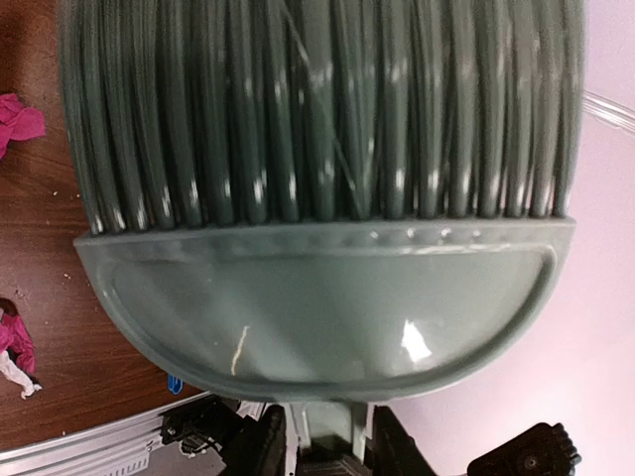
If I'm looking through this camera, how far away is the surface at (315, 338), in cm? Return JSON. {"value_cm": 8}
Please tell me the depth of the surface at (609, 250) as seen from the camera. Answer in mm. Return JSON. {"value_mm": 443}
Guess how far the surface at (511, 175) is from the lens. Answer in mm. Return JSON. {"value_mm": 62}
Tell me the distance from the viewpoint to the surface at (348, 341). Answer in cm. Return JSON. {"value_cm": 8}
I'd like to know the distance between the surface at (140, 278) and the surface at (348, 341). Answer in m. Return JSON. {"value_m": 0.05}
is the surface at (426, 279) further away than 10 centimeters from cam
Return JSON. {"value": false}
